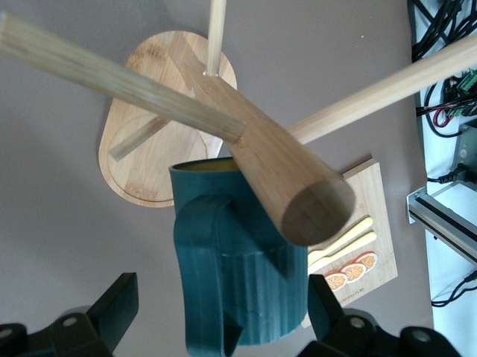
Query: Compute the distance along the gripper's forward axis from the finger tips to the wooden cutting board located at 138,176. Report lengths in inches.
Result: 7.9 inches or so.
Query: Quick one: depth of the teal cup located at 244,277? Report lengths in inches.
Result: About 5.1 inches from the camera.
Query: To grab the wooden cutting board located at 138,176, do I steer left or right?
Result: My answer: left.
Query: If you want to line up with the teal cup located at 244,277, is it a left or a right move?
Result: Right.
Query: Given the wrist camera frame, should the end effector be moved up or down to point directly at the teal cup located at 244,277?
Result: The gripper should go up.
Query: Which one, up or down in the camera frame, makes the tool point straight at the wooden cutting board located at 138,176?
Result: Up, in the image.
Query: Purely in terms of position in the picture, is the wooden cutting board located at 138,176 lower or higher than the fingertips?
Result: The wooden cutting board located at 138,176 is higher in the picture.
